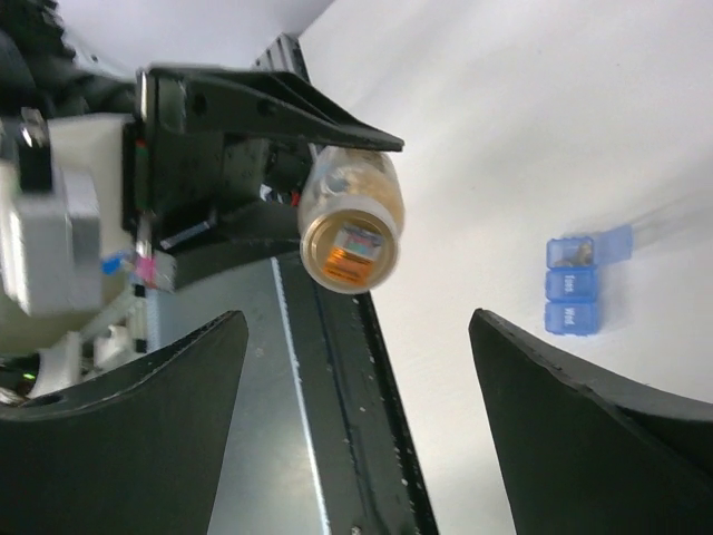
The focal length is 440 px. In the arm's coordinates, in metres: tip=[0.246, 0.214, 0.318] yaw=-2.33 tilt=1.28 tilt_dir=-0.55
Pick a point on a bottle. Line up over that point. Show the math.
Bottle: pixel (350, 214)
Where the gripper would land: (556, 368)
Gap right in the picture: about -0.007 m
Gap up in the picture: about 0.040 m
Picture right, in the arm's axes = (cos(yaw), sin(yaw)) = (cos(-2.33), sin(-2.33)) = (-0.688, -0.725)
Picture up, in the arm's axes = (-sin(yaw), cos(yaw)) = (0.725, -0.688)
Move = gap right * picture right + gap up * picture up = -0.007 * (-0.688, -0.725) + 0.040 * (0.725, -0.688) = (0.034, -0.022) m
Goal = tip + move = (0.246, 0.214) + (0.034, -0.022) = (0.280, 0.192) m
Length of the move = sqrt(0.034^2 + (-0.022)^2) = 0.040 m
Lined up already (within 0.02 m)? 0.040 >= 0.02, so no
